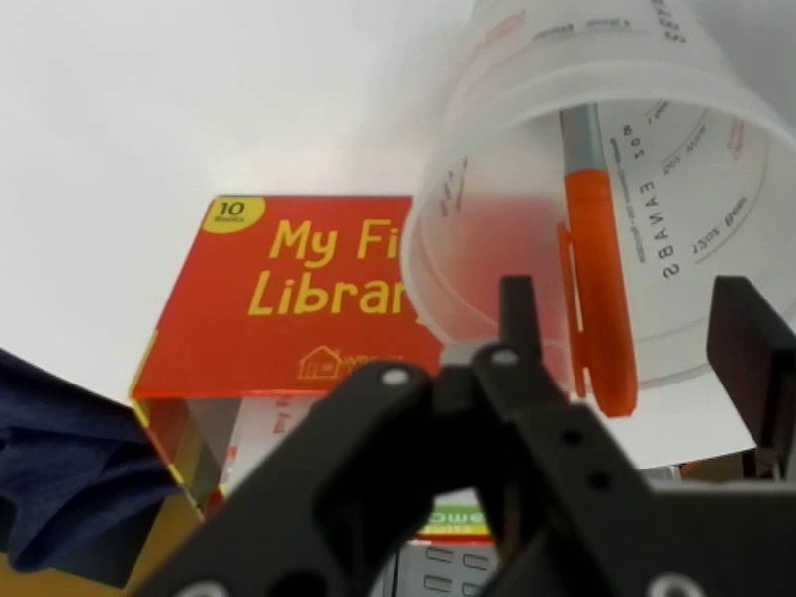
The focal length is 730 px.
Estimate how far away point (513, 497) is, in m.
0.105
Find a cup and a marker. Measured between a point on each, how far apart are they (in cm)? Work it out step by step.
Cup: pixel (592, 68), depth: about 14.4 cm
Marker: pixel (598, 271), depth: about 18.4 cm
Offset across the image: about 4.2 cm
Depth offset = 18.4 - 14.4 = 4.0 cm
Total distance = sqrt(offset across the image^2 + depth offset^2) = sqrt(4.2^2 + 4.0^2) = 5.8 cm
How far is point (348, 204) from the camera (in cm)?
28.8
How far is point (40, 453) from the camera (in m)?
0.572
